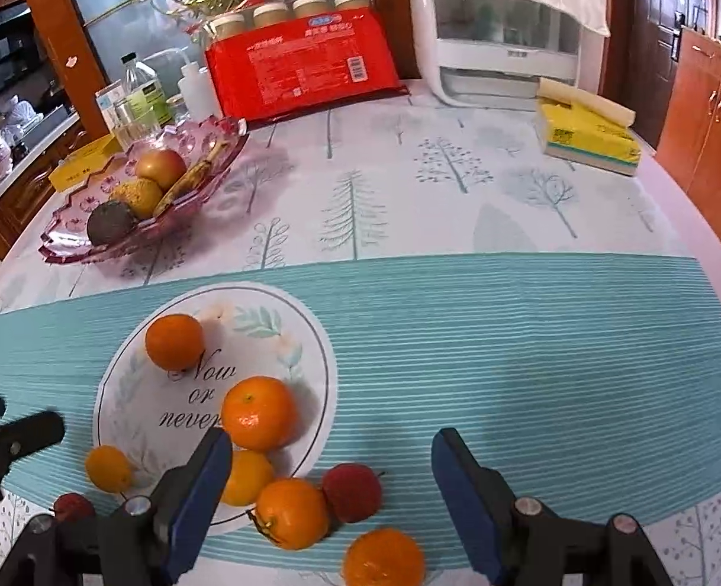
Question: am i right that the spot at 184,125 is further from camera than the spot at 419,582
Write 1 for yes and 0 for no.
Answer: 1

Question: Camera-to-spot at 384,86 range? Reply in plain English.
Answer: The depth is 51.9 cm.

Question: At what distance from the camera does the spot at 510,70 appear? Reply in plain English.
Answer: I'd estimate 42.5 cm.

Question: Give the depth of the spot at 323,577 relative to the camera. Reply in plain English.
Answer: The depth is 15.0 cm.

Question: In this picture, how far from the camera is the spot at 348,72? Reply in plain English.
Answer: The depth is 49.5 cm.

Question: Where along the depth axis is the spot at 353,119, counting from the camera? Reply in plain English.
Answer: Estimated at 49.7 cm.

